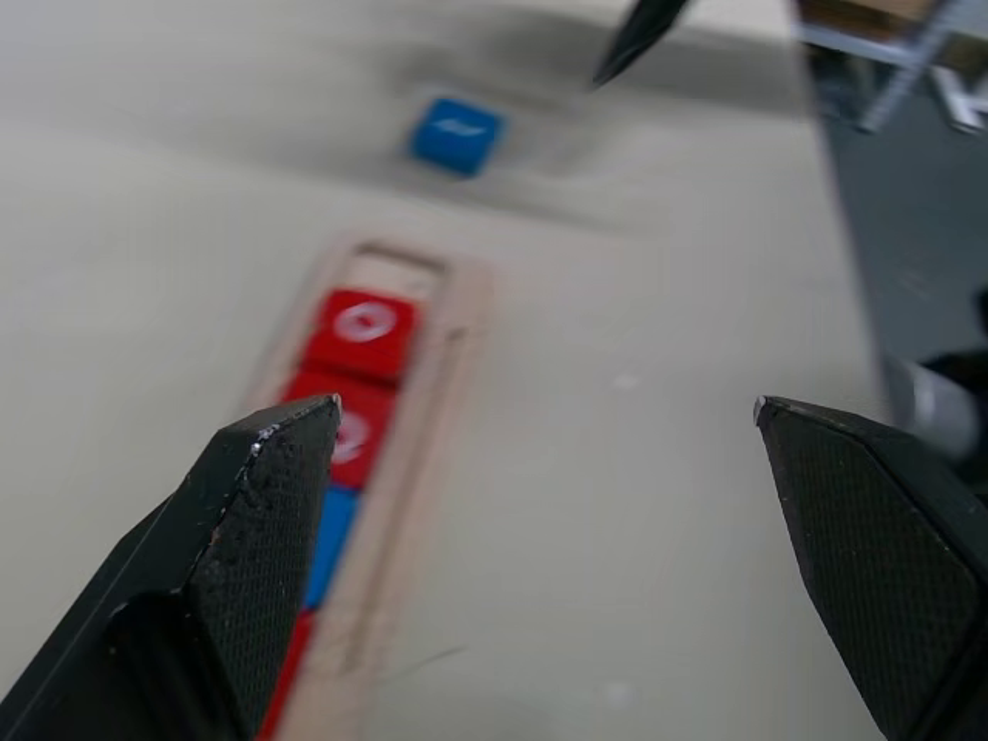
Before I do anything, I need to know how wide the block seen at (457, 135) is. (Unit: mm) Approximately 30 millimetres.
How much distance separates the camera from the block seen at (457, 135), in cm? Looks like 24.0 centimetres.
